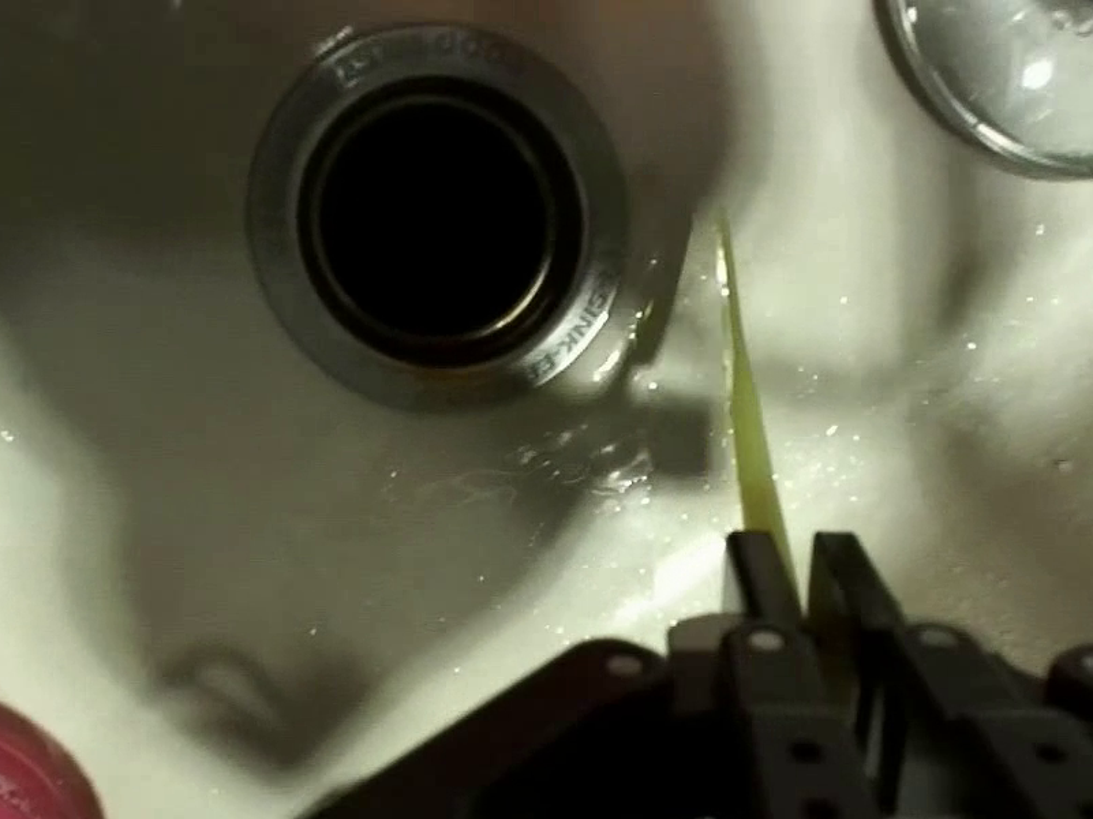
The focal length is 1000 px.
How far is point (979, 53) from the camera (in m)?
0.31
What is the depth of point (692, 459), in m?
0.34
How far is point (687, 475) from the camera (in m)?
0.34
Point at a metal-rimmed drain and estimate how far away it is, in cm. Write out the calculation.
Position in the image: (438, 195)
Edges: (249, 215), (628, 215)
Apparent size = 628 - 249 = 379 px
Actual size ≈ 11.4 cm
Distance from the camera = focal length · actual size / apparent size = 1000 · 11.4 / 379 = 30.1 cm
